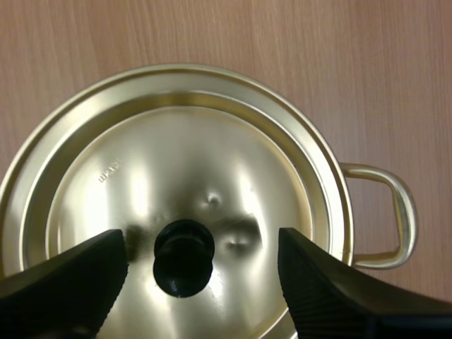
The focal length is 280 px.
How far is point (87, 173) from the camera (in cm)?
13.6
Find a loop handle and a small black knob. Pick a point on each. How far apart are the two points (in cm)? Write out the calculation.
Loop handle: pixel (398, 212), depth: about 12.8 cm
Small black knob: pixel (184, 256), depth: about 11.3 cm
Gap across the image: about 9.9 cm
Depth gap = 12.8 - 11.3 = 1.5 cm
Straight-line distance = sqrt(gap across the image^2 + depth gap^2) = sqrt(9.9^2 + 1.5^2) = 10.0 cm
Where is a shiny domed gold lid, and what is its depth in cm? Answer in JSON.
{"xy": [177, 170], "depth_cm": 13.9}
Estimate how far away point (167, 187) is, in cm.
13.9
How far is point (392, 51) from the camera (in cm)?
22.5
